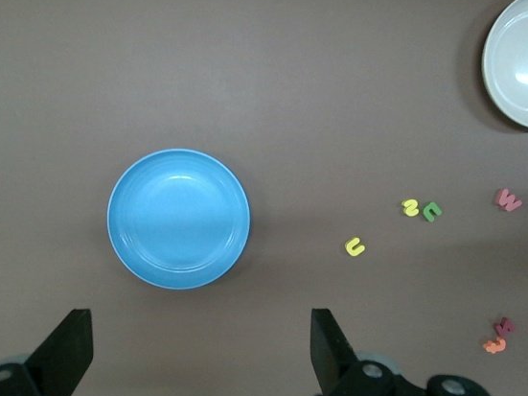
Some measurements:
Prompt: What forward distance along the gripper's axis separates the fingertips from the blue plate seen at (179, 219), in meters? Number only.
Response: 0.366

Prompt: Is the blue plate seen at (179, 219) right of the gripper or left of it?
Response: left

